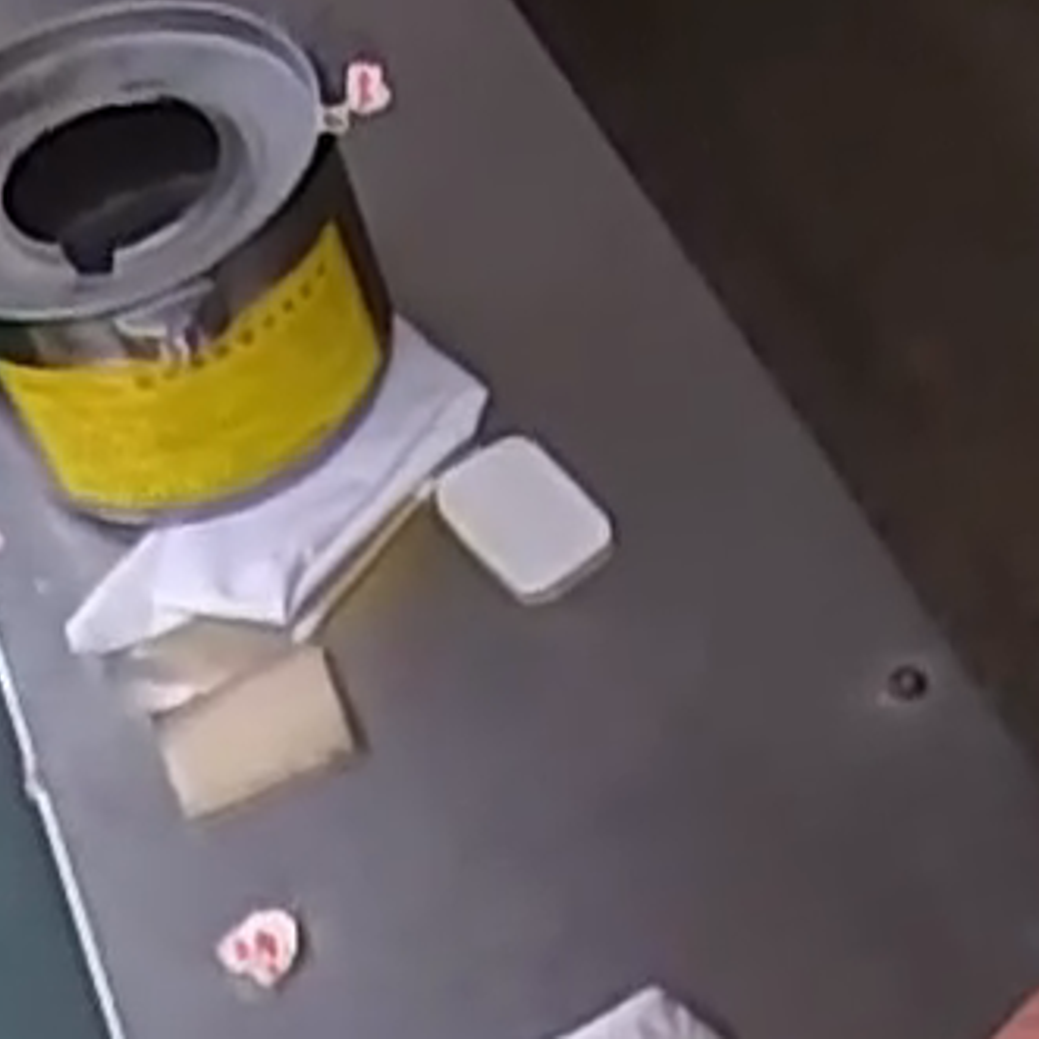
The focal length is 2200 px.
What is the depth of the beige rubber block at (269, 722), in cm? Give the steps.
Edges: (166, 772), (342, 694)
Real size ≈ 6.0 cm
Apparent size = √((342 − 166)² + (772 − 694)²) = 193 px
Distance = focal length × real size ÷ apparent size = 2200 × 6.0 ÷ 193 = 68.4 cm
